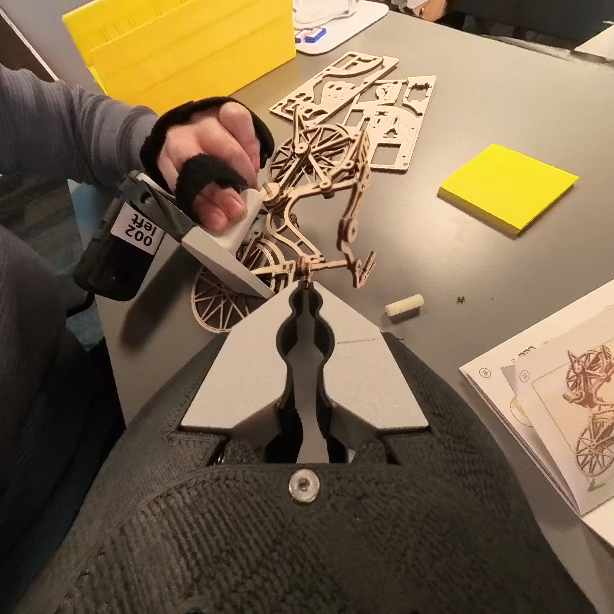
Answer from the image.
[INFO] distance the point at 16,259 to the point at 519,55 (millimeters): 583
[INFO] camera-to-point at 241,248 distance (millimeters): 186
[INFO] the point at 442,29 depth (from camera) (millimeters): 371
